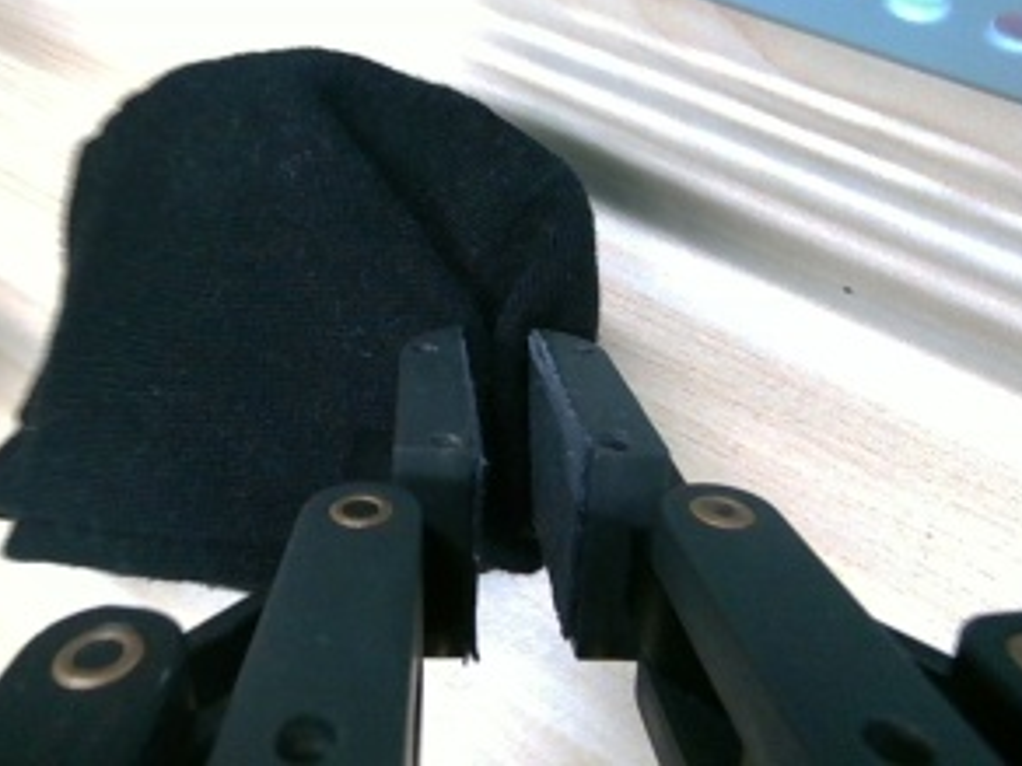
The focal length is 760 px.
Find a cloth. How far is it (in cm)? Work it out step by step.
Pixel: (320, 215)
Edge pixels: (234, 586), (363, 60)
Size in the image = √((363 - 234)² + (586 - 60)²) = 542 px
Real size ≈ 8.3 cm
Depth = focal length · real size / size in the image = 760 · 8.3 / 542 = 11.6 cm
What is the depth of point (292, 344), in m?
0.114
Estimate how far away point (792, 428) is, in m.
0.136
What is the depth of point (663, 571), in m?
0.068
